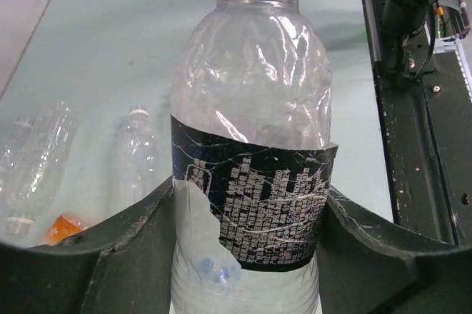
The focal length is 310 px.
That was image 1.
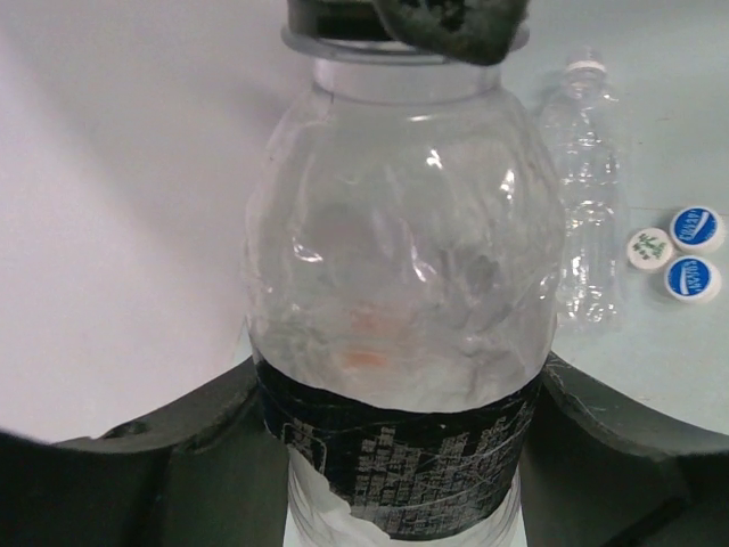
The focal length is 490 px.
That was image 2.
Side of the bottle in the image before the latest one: left.
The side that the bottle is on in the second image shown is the right.
